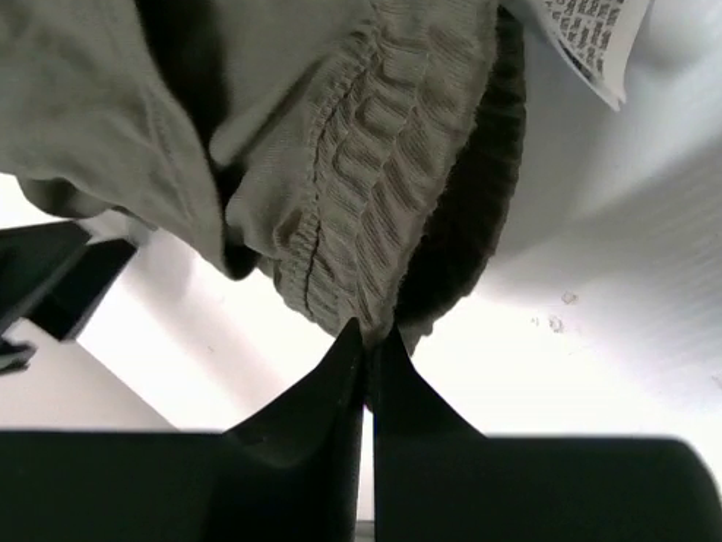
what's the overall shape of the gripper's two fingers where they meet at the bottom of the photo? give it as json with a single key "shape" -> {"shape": "tapering to a point"}
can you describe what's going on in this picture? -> a dark two-fingered gripper is at the edge of a bunched-up grayish-green piece of fabric with a ribbed, gathered band. the fabric is over a bright white surface with some shadows on it. part of a white piece with dark printing shows at the top right, and there's a blurry black object at the left.
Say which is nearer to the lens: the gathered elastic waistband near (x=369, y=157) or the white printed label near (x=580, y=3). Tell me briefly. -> The white printed label is in front.
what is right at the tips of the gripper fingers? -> the gathered, ribbed edge of the fabric is right at the fingertips.
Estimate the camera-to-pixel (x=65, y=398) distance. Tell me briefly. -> Estimated at 33.5 inches.
